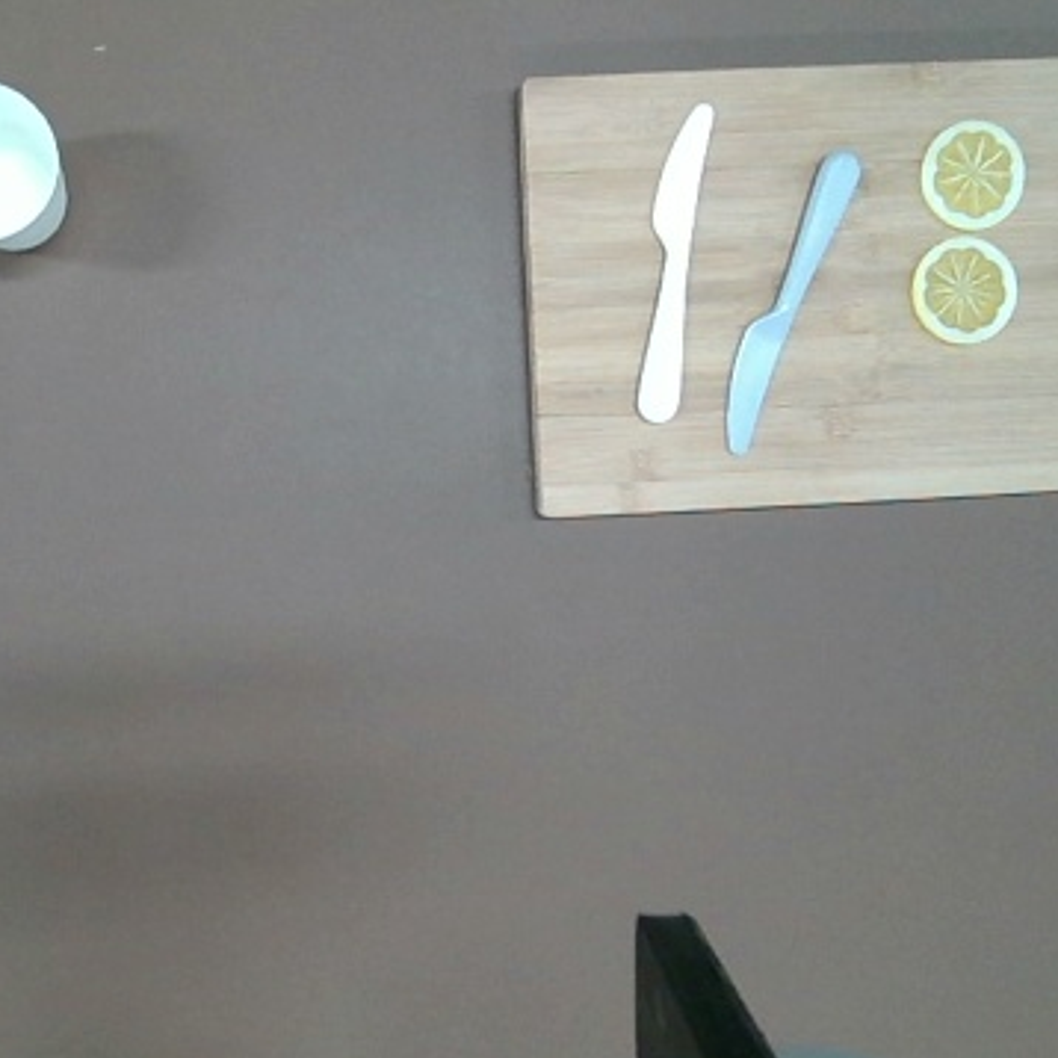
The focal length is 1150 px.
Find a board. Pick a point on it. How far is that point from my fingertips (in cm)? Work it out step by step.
Where the fingertips would meet: at (298, 938), depth: about 16.4 cm
Board: at (826, 285), depth: about 62.5 cm
Forward = object depth - fingertip depth = 62.5 - 16.4 = 46.1 cm
Right of the fingertips: about 25.9 cm
Down from the fingertips: about -19.0 cm
Distance = sqrt(forward^2 + right^2 + down^2) = sqrt(46.1^2 + 25.9^2 + (-19.0)^2) = 56.2 cm
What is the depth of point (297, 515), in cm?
63.7
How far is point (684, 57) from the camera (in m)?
0.629
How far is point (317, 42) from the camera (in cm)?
62.5
